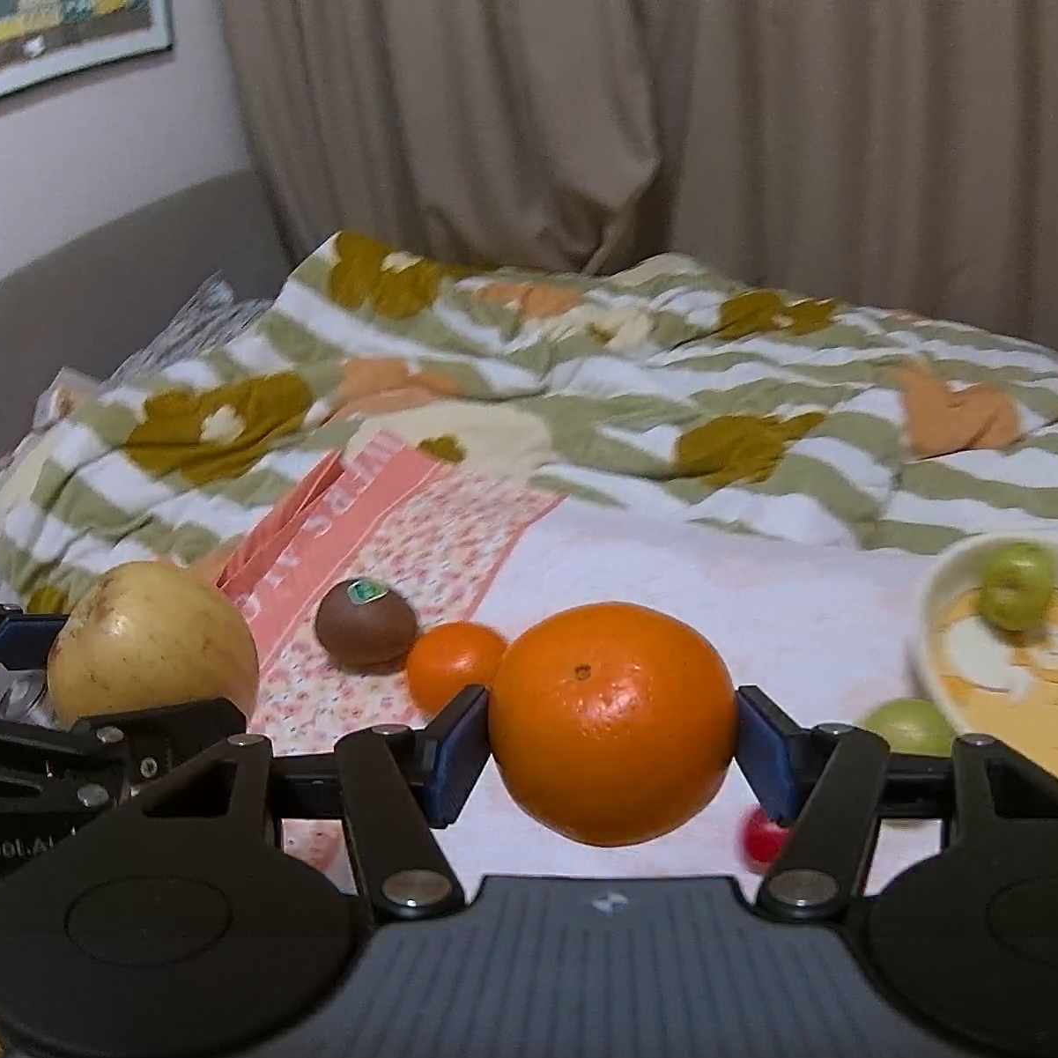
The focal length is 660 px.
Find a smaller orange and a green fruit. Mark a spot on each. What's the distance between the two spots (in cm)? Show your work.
Smaller orange: pixel (454, 665), depth ~ 31.7 cm
Green fruit: pixel (1016, 585), depth ~ 32.7 cm
Difference across the image ~ 31.3 cm
Depth difference = 32.7 - 31.7 = 1.0 cm
Straight-line distance = sqrt(difference across the image**2 + depth difference**2) = sqrt(31.3**2 + 1.0**2) = 31.3 cm
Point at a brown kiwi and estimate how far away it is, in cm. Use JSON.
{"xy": [364, 625], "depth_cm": 35.2}
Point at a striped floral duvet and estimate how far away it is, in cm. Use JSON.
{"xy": [687, 423], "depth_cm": 87.8}
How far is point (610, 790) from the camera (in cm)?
11.4
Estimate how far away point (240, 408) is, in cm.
95.0
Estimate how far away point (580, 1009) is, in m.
0.042
